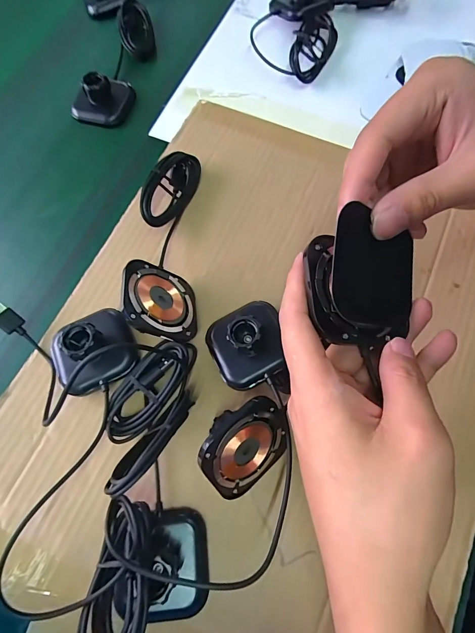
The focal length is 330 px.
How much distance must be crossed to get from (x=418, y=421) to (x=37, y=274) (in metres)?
0.34

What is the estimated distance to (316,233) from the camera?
0.29 m

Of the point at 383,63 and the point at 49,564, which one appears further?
the point at 383,63

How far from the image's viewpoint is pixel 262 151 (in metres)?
0.31

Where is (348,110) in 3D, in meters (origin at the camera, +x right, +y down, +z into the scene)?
(0.112, -0.208, 0.330)

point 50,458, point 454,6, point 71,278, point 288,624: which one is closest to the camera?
point 288,624

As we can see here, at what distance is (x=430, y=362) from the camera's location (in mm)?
172

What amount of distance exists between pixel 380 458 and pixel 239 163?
0.28 meters

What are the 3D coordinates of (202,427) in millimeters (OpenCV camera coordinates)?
(-26, 82, 242)

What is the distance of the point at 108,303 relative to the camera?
267 millimetres

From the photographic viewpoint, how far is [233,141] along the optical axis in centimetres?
32.1

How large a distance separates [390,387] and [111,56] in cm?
47.5

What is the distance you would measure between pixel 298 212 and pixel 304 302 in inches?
6.15

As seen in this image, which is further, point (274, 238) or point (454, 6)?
point (454, 6)

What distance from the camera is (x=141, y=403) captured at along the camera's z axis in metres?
0.25

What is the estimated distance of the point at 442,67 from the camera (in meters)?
0.14

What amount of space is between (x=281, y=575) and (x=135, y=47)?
509 mm

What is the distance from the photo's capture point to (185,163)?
29.3 cm

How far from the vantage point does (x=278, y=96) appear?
1.114 ft

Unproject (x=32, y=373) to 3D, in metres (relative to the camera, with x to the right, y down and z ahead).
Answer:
(-0.157, 0.044, 0.251)

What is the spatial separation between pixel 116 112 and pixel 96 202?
9.9 centimetres

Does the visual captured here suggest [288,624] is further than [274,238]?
No

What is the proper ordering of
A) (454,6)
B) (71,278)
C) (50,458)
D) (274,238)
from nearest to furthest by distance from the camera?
1. (50,458)
2. (274,238)
3. (71,278)
4. (454,6)
